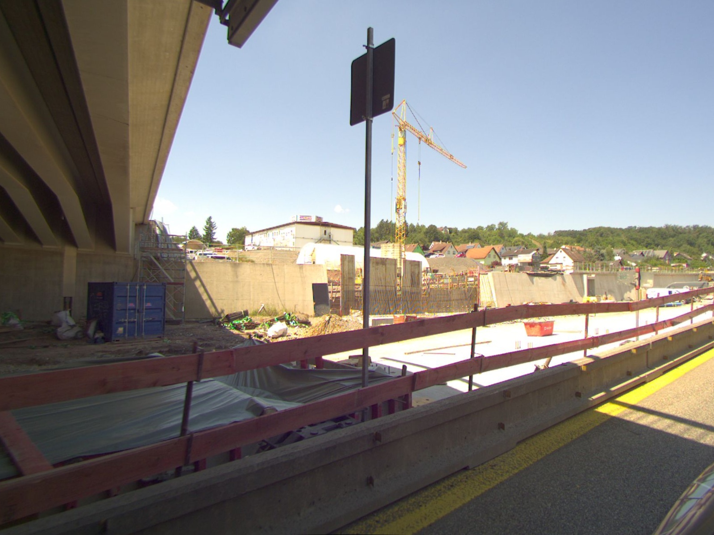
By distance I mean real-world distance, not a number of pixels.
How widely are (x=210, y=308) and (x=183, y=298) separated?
182cm

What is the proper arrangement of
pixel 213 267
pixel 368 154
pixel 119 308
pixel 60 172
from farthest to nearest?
1. pixel 213 267
2. pixel 119 308
3. pixel 60 172
4. pixel 368 154

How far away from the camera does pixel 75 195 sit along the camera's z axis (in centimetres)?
2036

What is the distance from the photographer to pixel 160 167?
723 inches

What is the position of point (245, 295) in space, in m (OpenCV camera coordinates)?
(-7.78, 1.85, 30.78)

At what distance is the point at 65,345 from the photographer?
18.2m

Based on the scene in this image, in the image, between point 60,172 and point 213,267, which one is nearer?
point 60,172

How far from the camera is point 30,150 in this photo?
449 inches

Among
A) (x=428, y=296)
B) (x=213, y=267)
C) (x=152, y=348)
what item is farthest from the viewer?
(x=428, y=296)

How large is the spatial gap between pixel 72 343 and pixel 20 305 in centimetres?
740

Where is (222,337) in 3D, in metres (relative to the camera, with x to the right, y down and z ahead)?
(-6.74, 3.35, 22.11)

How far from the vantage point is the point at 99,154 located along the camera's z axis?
11336 mm

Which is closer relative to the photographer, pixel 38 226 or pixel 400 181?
pixel 38 226

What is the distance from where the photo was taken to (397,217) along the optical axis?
6266 cm

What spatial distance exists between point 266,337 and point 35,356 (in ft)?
28.6

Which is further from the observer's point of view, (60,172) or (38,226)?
(38,226)

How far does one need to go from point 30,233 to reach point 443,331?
903 inches

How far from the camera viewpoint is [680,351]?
23.5 feet

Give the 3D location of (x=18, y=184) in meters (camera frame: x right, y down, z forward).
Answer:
(-12.21, -2.89, 15.79)

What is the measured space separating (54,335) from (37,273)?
19.9 feet

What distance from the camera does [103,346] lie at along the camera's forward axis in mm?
18254

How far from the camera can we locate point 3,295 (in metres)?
23.2

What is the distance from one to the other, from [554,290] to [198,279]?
45.3m
